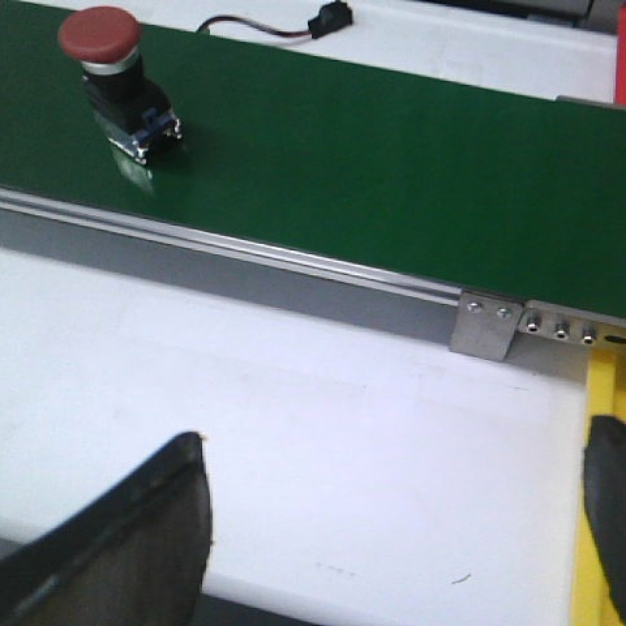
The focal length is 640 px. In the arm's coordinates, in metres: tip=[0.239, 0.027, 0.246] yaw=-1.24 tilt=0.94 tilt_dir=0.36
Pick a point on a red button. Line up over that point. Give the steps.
Red button: pixel (99, 33)
Going straight down, the gripper lands: below the picture
Gap right in the picture ≈ -0.140 m
Gap up in the picture ≈ 0.241 m
Picture right, in the arm's axes = (cos(yaw), sin(yaw)) = (cos(-1.24), sin(-1.24)) = (0.325, -0.946)
Picture up, in the arm's axes = (-sin(yaw), cos(yaw)) = (0.946, 0.325)
Move = gap right × picture right + gap up × picture up = -0.140 × (0.325, -0.946) + 0.241 × (0.946, 0.325) = (0.182, 0.211) m
New position = tip + move = (0.239, 0.027) + (0.182, 0.211) = (0.421, 0.238) m
Length of the move = √(0.182² + 0.211²) = 0.279 m
Lined up before the move (within 0.02 m)? 0.279 ≥ 0.02, so no
